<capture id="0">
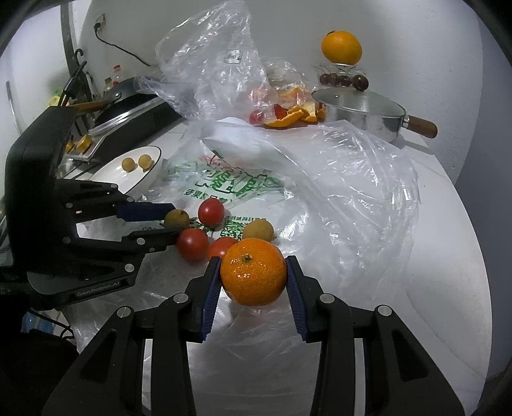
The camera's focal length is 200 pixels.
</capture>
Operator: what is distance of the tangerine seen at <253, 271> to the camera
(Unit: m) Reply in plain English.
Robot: Roughly 0.096 meters.
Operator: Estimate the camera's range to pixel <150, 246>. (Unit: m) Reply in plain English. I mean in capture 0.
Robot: Depth: 0.138 meters.
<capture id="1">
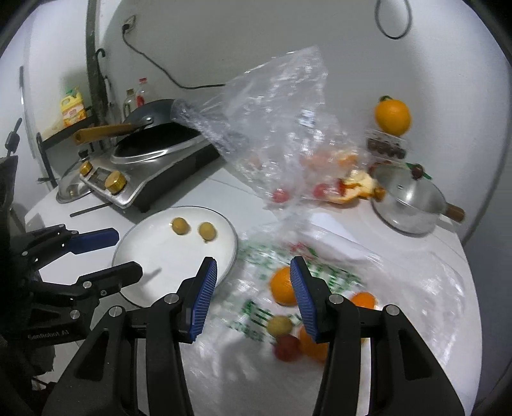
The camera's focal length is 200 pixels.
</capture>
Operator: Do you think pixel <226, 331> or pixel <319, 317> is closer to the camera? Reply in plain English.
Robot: Looks like pixel <319, 317>.
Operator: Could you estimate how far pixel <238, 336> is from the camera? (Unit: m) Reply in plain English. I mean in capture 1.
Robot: Its depth is about 0.174 meters.
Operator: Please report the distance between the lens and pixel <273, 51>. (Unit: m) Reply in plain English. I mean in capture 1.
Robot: Roughly 0.439 meters.
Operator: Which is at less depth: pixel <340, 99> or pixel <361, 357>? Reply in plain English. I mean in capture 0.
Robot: That would be pixel <361, 357>.
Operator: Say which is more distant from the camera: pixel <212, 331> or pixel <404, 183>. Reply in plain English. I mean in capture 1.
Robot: Pixel <404, 183>, I'd say.
